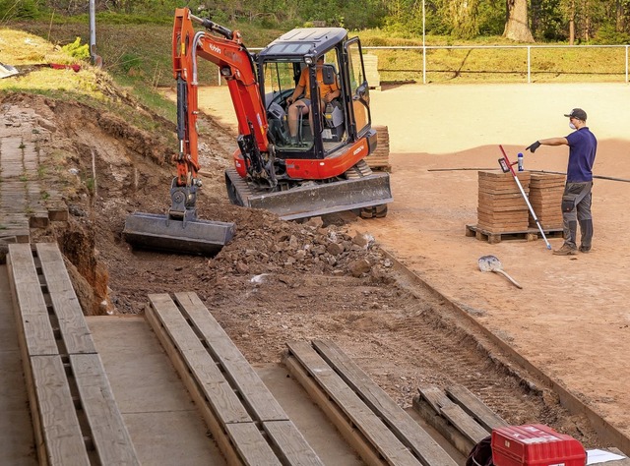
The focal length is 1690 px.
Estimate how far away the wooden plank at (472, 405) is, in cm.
1068.9
